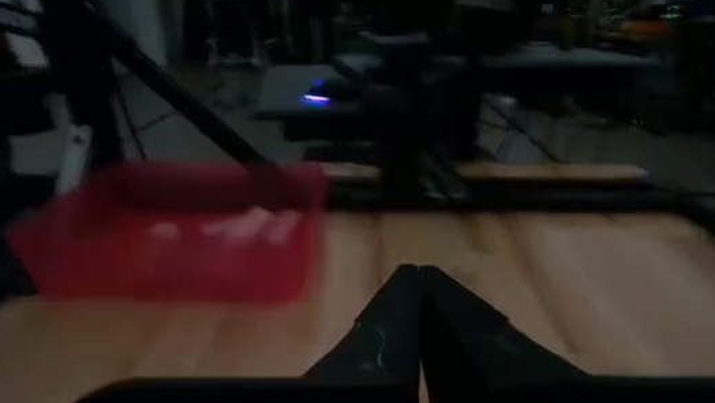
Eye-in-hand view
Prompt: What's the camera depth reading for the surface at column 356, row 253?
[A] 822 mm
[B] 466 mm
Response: B

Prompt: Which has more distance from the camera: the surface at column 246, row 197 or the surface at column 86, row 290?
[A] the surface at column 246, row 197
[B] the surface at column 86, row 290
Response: A

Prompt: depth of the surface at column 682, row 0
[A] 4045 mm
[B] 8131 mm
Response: A

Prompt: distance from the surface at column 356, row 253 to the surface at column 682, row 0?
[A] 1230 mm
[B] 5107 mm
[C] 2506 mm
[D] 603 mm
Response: B

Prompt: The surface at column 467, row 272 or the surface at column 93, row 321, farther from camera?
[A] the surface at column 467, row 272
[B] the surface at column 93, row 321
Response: A

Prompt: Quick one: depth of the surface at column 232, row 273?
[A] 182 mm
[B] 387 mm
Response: B

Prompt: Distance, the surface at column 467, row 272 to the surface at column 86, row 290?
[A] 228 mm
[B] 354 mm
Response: B

